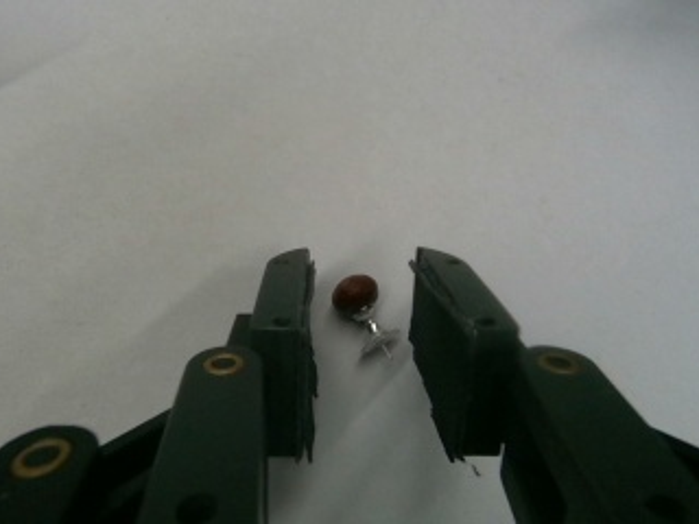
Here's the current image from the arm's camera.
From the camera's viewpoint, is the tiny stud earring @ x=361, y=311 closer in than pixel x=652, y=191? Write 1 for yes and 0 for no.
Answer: 1
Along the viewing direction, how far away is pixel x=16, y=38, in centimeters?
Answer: 13.6 centimeters
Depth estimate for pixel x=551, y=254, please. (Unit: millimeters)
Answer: 134 millimeters
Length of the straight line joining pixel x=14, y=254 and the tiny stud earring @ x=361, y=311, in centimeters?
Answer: 8.5 centimeters
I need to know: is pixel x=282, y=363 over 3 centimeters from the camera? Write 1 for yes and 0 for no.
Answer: 1
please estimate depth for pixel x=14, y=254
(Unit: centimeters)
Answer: 10.8 centimeters
